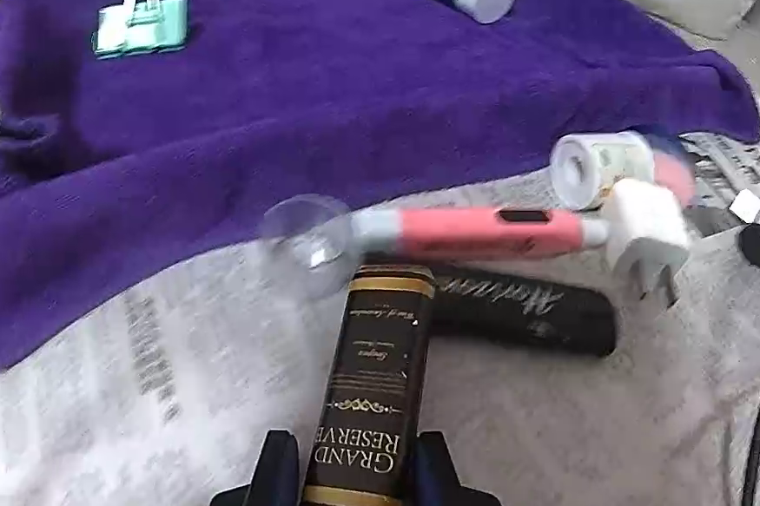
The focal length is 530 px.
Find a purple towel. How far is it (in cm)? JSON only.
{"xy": [320, 75], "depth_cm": 21.7}
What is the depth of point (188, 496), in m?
0.119
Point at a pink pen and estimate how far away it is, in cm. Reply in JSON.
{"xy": [416, 232], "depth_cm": 15.7}
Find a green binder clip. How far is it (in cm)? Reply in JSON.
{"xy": [155, 24], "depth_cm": 21.6}
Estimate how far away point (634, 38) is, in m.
0.250
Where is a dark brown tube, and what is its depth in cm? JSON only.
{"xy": [353, 490], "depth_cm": 11.2}
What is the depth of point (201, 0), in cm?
25.5
